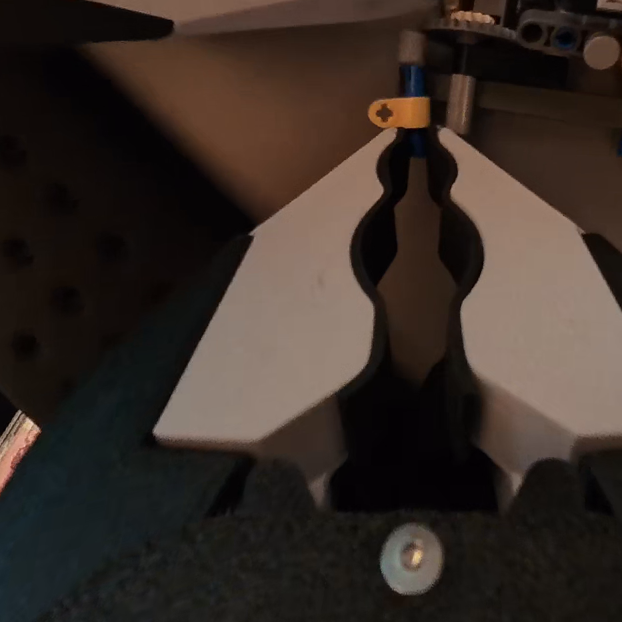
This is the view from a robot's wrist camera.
1. As seen in the photo, which lies farther from the camera: point column 55, row 267 or point column 465, row 247?
Point column 55, row 267
2. depth check: point column 607, row 465 vs point column 201, row 41, which is farther
Point column 201, row 41
3. I'm trying to figure out if point column 292, row 1 or point column 61, row 183 is closer to the camera. Which?
Point column 292, row 1
4. camera to point column 14, row 368 distance pls
20.6cm
5. What is the true 3D distance from point column 61, row 183 to point column 55, row 267?
2.7cm
